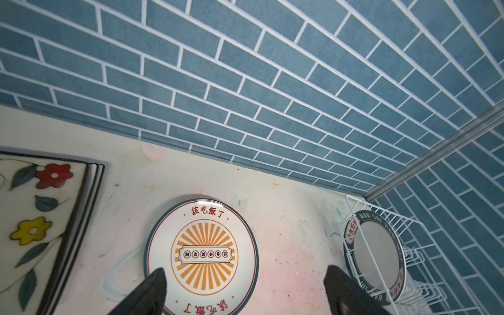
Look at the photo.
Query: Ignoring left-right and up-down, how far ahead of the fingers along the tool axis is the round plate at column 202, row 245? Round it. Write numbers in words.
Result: Eighteen centimetres.
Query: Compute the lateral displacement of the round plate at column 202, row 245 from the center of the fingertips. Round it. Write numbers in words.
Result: Left eight centimetres.
